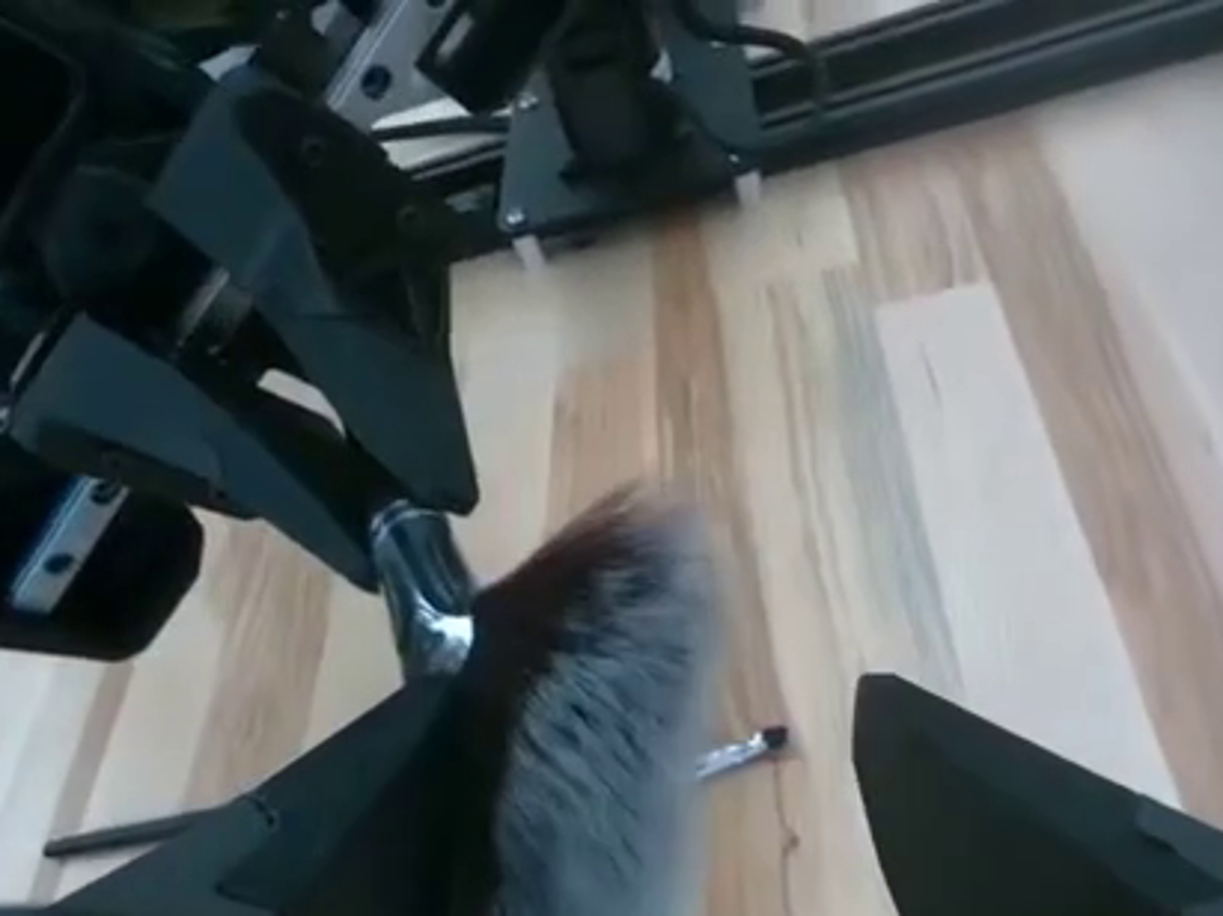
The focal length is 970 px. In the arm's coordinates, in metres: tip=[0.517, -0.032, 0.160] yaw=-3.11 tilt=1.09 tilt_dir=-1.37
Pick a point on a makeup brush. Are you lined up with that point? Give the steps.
Makeup brush: pixel (593, 834)
Going straight down, the gripper lands at: (658, 704)
Offset right in the picture ≈ -0.007 m
Offset up in the picture ≈ -0.015 m
Picture right, in the arm's axes = (cos(yaw), sin(yaw)) = (cos(-3.11), sin(-3.11)) = (-1.000, -0.032)
Picture up, in the arm's axes = (-sin(yaw), cos(yaw)) = (0.032, -1.000)
Move = offset right × picture right + offset up × picture up = -0.007 × (-1.000, -0.032) + (-0.015) × (0.032, -1.000) = (0.007, 0.015) m
Target = tip + move = (0.517, -0.032) + (0.007, 0.015) = (0.524, -0.017) m
Distance to move = √(0.007² + 0.015²) = 0.017 m
Lined up (within 0.02 m)? 0.017 < 0.02, so yes
